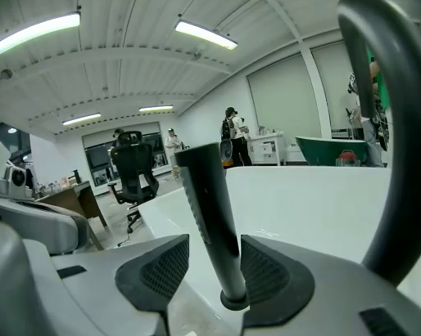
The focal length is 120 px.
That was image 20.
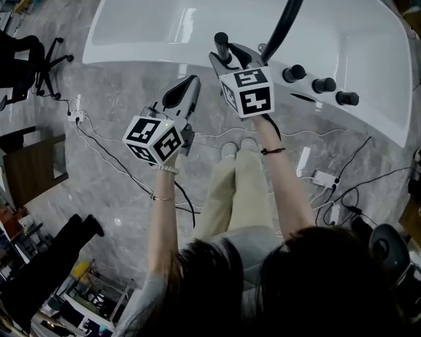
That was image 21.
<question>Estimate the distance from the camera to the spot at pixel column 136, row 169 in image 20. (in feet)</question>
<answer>4.6 ft</answer>
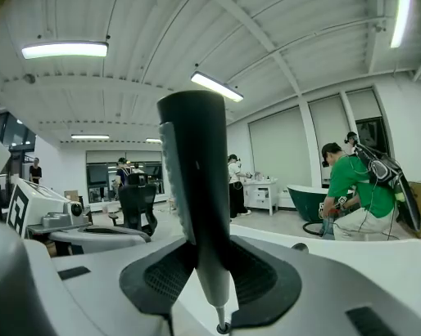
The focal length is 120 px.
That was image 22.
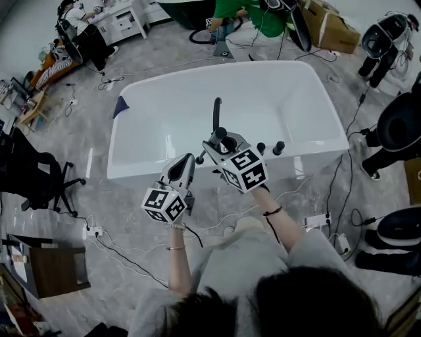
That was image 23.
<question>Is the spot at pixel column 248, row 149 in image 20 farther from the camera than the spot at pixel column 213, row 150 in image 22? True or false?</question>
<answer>True</answer>
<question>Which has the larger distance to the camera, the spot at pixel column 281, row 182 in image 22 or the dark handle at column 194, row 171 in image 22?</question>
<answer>The spot at pixel column 281, row 182 in image 22</answer>
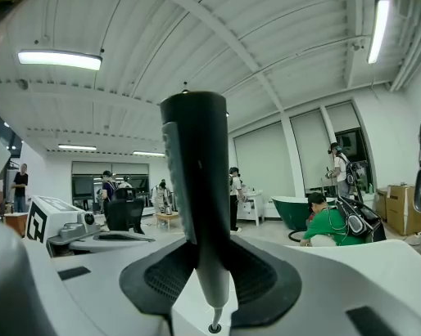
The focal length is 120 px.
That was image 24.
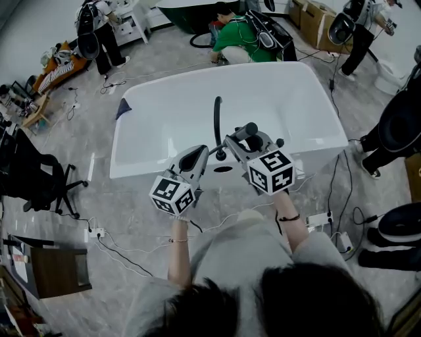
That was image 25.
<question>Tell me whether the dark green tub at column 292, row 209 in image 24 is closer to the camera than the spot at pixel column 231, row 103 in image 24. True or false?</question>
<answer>True</answer>
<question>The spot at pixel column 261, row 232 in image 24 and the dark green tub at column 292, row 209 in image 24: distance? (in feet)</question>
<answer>2.6 ft</answer>
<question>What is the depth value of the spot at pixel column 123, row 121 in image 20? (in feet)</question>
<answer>15.0 ft</answer>
